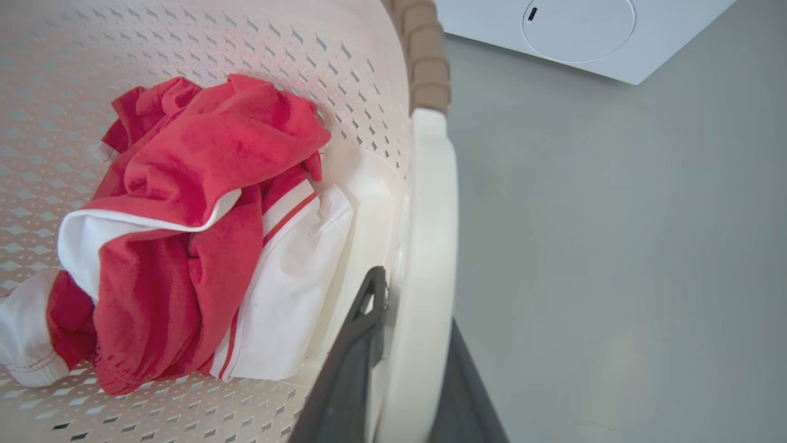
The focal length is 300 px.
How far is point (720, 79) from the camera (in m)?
0.211
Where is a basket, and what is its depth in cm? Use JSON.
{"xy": [359, 60], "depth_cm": 12.7}
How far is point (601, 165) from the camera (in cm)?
22.5
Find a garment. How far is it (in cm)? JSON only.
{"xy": [206, 214], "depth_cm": 13.8}
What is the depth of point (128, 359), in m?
0.143
